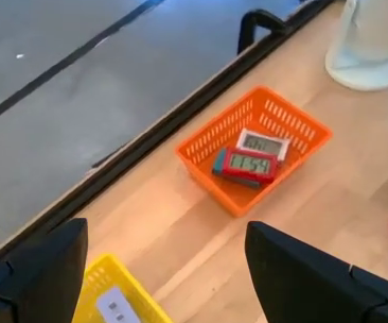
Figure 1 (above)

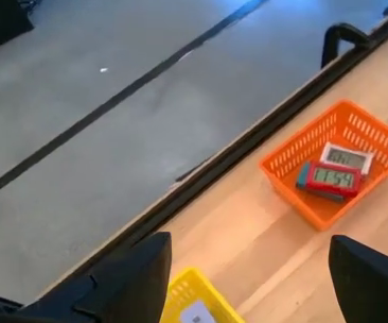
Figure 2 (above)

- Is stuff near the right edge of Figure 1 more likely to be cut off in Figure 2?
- Yes
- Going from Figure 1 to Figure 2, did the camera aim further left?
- Yes
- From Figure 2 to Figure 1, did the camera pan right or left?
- Right
